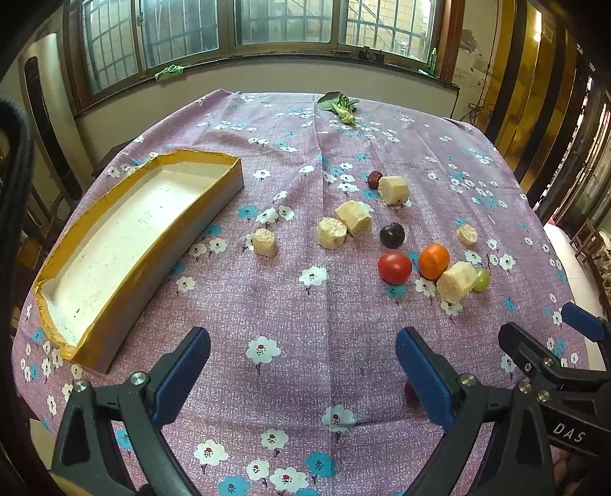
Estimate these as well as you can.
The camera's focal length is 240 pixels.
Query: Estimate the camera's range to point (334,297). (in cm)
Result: 20.4 centimeters
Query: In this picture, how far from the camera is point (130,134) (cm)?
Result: 117.4 centimeters
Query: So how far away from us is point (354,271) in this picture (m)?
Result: 0.221 meters
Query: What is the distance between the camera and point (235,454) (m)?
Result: 0.123 meters
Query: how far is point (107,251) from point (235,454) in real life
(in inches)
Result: 10.9 inches
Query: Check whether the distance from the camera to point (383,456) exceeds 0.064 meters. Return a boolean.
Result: true
